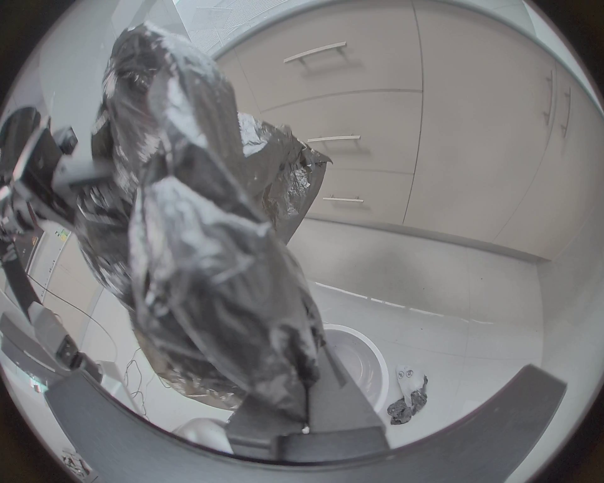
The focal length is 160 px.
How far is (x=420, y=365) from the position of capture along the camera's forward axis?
362 millimetres

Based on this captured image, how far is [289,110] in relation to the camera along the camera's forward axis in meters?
0.385

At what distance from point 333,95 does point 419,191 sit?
0.359m

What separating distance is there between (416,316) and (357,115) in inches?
25.18

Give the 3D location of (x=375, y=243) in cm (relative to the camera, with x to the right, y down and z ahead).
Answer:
(32.3, 0.9, 67.6)

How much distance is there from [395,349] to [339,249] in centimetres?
44.7

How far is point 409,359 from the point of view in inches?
15.28

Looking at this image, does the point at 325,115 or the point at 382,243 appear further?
the point at 382,243

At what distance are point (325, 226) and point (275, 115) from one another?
540 mm

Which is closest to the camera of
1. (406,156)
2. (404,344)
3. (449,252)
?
(406,156)

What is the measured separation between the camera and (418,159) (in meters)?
0.343

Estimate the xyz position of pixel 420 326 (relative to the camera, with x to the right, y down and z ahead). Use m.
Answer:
(0.403, 0.289, 0.434)

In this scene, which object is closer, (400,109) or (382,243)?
(400,109)

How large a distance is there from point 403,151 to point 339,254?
46.4 cm

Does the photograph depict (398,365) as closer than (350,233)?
Yes

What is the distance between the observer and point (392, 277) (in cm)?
56.6

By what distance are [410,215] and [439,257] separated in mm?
247

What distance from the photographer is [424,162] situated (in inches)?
13.30

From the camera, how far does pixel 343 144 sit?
412mm

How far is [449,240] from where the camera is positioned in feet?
1.832

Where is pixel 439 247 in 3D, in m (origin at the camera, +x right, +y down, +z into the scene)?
(0.586, 0.027, 0.566)

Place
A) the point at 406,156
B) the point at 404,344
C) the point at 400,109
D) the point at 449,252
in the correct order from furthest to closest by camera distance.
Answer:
the point at 449,252 > the point at 404,344 > the point at 406,156 > the point at 400,109

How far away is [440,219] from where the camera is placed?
0.445 metres
